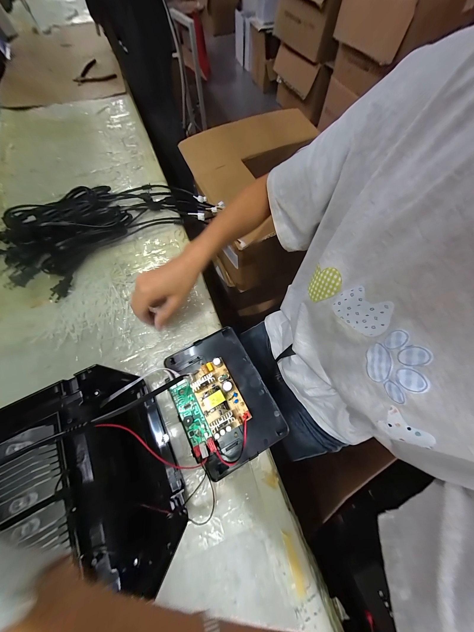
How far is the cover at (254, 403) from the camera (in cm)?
30.4
